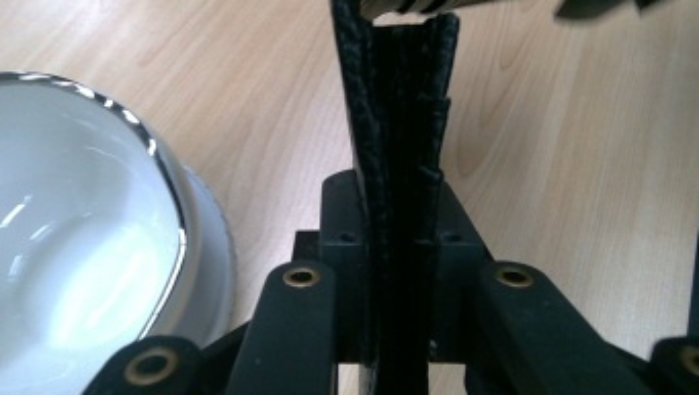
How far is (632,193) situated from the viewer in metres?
0.27

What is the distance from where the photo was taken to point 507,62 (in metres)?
0.30

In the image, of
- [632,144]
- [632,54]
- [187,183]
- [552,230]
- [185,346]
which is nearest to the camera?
[185,346]

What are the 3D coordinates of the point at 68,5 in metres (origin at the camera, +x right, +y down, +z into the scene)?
(-0.204, -0.140, 0.310)

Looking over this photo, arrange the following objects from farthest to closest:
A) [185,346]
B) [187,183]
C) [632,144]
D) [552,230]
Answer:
1. [632,144]
2. [552,230]
3. [187,183]
4. [185,346]

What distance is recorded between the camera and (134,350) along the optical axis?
0.06 m

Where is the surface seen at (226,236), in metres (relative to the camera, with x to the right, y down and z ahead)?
(-0.065, 0.020, 0.233)

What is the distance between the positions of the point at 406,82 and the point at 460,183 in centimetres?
18.8

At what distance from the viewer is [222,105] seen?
28.1 centimetres

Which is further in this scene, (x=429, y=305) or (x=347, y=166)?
(x=347, y=166)

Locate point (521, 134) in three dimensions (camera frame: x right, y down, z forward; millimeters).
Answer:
(107, -40, 279)

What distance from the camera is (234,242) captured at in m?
0.25

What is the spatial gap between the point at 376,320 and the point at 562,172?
22.6 cm

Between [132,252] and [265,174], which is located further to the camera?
[265,174]

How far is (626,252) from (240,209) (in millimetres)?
217

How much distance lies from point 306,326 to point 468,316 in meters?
0.03

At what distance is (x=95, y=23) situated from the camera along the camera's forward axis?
0.998ft

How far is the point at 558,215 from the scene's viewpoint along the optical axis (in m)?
0.26

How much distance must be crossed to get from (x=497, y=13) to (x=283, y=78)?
0.16m

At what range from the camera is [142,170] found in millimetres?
198

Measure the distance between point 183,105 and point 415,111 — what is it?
0.23m

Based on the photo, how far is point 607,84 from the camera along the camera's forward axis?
11.64 inches

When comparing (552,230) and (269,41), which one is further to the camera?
(269,41)
